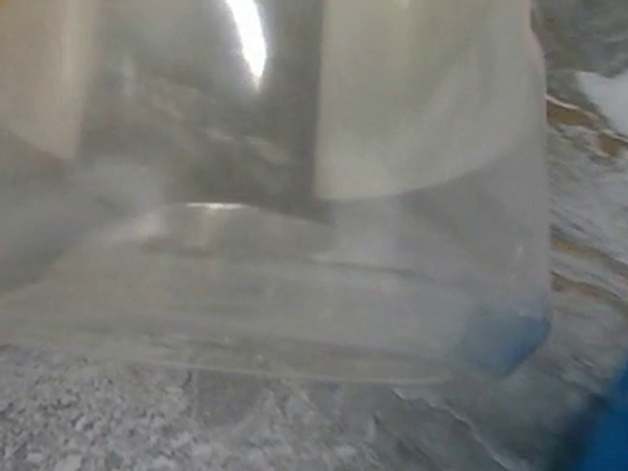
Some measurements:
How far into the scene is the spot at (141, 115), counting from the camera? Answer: 9.4 centimeters
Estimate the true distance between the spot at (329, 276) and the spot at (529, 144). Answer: 4.8 centimeters
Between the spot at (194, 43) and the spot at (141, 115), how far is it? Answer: 1.2 centimeters
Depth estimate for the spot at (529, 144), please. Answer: 12.7 centimeters
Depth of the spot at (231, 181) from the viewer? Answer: 9.6 centimeters
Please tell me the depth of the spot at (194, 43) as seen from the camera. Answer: 9.4 centimeters
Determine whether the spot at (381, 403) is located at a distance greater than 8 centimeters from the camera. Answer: yes
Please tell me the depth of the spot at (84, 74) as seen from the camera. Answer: 9.3 centimeters
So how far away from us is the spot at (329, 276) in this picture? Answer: 10.1 centimeters
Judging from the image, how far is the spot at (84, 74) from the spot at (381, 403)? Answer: 6.3 centimeters
